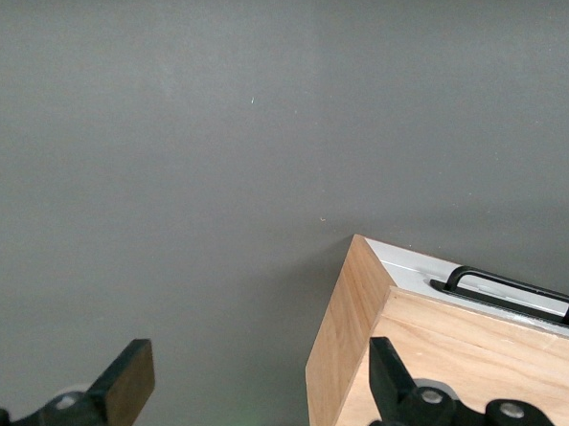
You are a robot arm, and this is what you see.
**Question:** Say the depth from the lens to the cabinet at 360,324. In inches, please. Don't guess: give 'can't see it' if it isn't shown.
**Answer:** About 17.3 in.

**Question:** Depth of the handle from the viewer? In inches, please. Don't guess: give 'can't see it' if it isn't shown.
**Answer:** About 18.4 in.

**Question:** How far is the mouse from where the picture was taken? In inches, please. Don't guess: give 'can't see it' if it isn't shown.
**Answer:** can't see it

